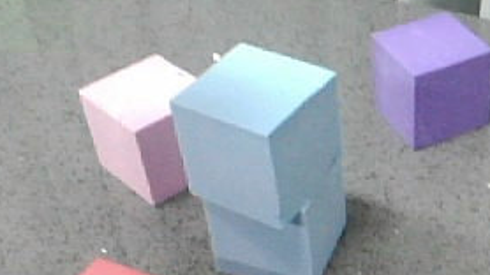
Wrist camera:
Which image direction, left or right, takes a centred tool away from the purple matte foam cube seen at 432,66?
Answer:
left
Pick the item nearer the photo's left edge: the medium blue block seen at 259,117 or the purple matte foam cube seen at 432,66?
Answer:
the medium blue block
